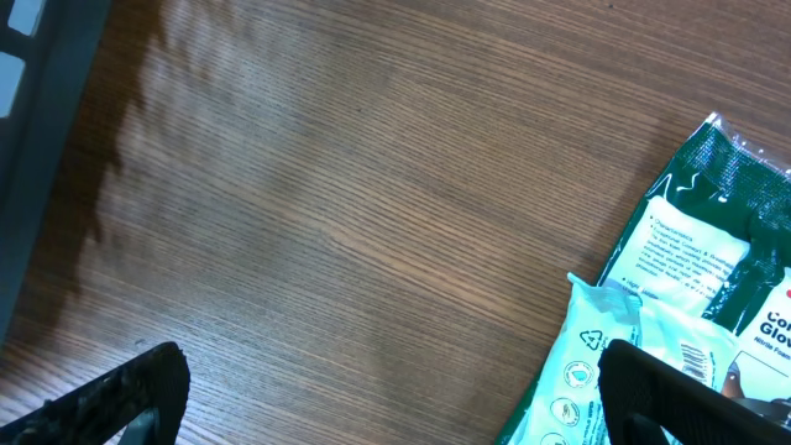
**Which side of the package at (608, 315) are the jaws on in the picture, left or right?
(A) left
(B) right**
(A) left

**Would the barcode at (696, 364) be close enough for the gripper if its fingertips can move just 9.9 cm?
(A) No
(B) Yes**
(A) No

